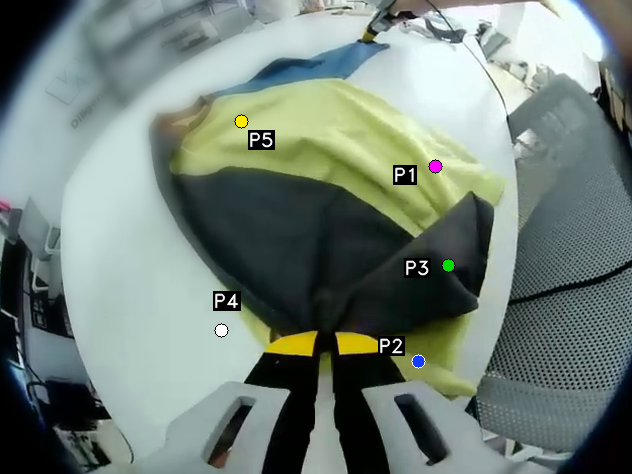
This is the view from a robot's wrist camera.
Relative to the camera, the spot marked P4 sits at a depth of 129 millimetres.
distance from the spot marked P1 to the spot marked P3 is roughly 118 millimetres
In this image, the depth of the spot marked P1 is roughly 166 millimetres.
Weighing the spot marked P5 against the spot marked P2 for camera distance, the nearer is the spot marked P2.
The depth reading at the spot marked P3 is 88 millimetres.
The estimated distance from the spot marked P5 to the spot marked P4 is 224 millimetres.
